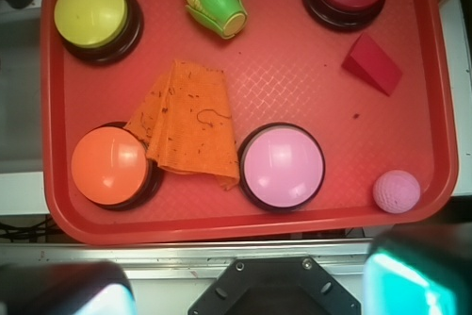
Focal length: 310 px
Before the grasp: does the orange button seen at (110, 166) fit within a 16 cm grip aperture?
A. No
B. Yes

B

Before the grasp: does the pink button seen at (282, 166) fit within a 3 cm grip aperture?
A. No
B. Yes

A

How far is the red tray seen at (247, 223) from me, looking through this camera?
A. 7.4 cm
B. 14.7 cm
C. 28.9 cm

C

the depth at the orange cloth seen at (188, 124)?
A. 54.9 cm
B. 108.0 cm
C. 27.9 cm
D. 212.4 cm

C

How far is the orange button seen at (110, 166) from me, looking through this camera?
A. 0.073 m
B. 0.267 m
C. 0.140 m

B

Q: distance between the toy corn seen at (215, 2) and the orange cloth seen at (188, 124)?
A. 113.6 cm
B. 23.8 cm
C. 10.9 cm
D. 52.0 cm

C

